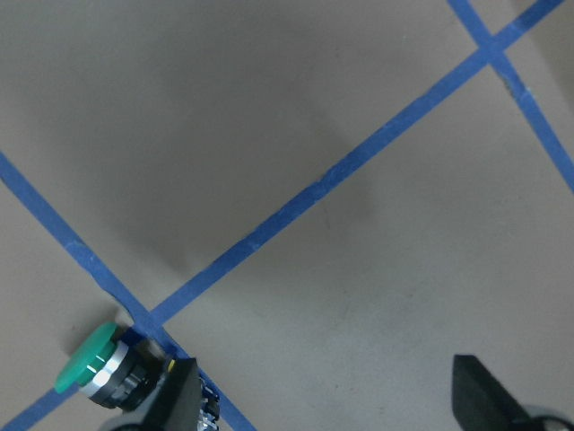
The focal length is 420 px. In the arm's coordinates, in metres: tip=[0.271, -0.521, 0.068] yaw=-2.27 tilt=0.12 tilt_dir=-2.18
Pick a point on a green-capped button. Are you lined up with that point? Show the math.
Green-capped button: pixel (88, 359)
Spot straight below the gripper: (296, 305)
Offset right in the picture ≈ -0.102 m
Offset up in the picture ≈ -0.010 m
Picture right, in the arm's axes = (cos(yaw), sin(yaw)) = (cos(-2.27), sin(-2.27)) = (-0.644, -0.765)
Picture up, in the arm's axes = (-sin(yaw), cos(yaw)) = (0.765, -0.644)
Move = offset right × picture right + offset up × picture up = -0.102 × (-0.644, -0.765) + (-0.010) × (0.765, -0.644) = (0.058, 0.084) m
Target = tip + move = (0.271, -0.521) + (0.058, 0.084) = (0.329, -0.437) m
Length of the move = √(0.058² + 0.084²) = 0.102 m
Lined up (within 0.02 m)? 0.102 ≥ 0.02, so no
